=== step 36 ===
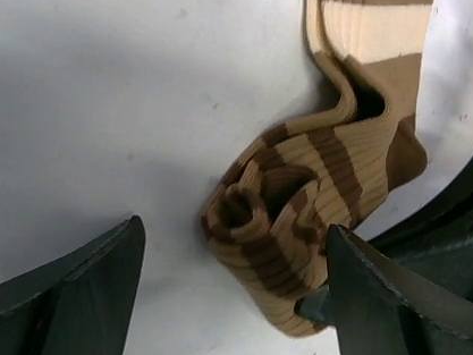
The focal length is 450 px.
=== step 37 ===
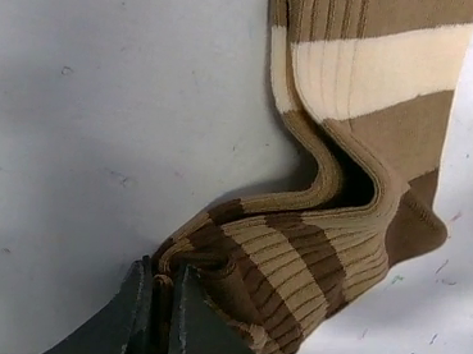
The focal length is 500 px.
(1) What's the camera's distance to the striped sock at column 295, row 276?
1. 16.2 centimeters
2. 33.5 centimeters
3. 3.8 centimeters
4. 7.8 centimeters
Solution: 1. 16.2 centimeters
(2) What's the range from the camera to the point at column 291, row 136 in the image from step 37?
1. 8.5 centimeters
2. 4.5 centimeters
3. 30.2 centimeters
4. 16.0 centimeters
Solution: 4. 16.0 centimeters
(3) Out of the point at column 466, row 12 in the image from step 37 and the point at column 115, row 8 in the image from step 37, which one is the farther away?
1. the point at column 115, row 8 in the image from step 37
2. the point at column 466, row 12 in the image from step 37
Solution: 2. the point at column 466, row 12 in the image from step 37
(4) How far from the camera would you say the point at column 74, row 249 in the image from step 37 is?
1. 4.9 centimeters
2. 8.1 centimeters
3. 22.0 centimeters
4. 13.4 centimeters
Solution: 4. 13.4 centimeters
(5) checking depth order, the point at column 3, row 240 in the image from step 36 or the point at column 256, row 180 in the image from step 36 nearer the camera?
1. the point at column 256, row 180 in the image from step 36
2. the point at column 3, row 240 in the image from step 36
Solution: 2. the point at column 3, row 240 in the image from step 36
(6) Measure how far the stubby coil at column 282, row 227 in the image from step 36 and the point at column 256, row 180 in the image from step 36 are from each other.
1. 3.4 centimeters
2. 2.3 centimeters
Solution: 2. 2.3 centimeters
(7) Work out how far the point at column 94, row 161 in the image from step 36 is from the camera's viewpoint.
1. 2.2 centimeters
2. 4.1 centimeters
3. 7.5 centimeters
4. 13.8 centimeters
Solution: 4. 13.8 centimeters
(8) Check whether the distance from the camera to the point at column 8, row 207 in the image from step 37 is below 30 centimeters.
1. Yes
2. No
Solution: 1. Yes
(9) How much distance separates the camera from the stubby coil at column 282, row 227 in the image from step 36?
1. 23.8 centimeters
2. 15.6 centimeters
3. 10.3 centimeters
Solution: 2. 15.6 centimeters
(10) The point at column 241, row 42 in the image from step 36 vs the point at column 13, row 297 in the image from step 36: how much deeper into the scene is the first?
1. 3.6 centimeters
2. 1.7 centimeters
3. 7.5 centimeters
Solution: 3. 7.5 centimeters
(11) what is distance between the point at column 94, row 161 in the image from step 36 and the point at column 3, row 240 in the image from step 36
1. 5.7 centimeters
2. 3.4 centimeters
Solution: 2. 3.4 centimeters
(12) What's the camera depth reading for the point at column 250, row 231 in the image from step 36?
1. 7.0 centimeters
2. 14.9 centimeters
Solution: 2. 14.9 centimeters
